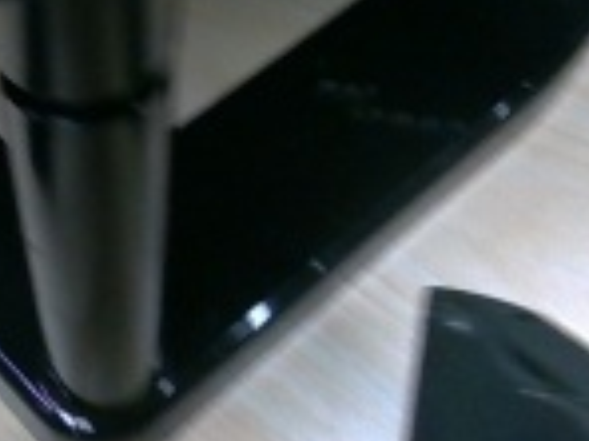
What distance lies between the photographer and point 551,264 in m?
0.164

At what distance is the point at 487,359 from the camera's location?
0.279 feet

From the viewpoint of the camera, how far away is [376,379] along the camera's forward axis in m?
0.145

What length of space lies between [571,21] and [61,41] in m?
0.137

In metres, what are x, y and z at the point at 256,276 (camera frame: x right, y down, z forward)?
(-0.006, 0.009, 0.138)

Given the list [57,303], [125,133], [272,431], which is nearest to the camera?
[125,133]

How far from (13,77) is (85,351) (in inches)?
1.85

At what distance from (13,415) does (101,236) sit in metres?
0.060

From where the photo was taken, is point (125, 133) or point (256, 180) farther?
point (256, 180)

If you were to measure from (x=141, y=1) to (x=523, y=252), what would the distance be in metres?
0.115

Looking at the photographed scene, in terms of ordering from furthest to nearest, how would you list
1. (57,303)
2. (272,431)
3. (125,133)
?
(272,431) > (57,303) > (125,133)

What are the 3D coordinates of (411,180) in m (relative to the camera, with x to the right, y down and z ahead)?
(0.018, -0.006, 0.154)

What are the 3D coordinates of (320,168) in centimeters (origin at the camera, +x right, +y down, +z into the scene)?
(0.4, -0.9, 15.3)

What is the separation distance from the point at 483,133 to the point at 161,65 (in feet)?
0.333

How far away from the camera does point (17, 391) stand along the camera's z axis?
0.407 ft

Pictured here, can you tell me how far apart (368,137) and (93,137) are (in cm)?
9.1

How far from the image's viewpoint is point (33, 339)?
5.01 inches

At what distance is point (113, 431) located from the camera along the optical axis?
122mm

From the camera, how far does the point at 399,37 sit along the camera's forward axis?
0.173 m

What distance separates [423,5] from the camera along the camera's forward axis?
0.586 ft

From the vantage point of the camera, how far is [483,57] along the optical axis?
17.3cm

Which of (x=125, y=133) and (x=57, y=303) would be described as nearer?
(x=125, y=133)
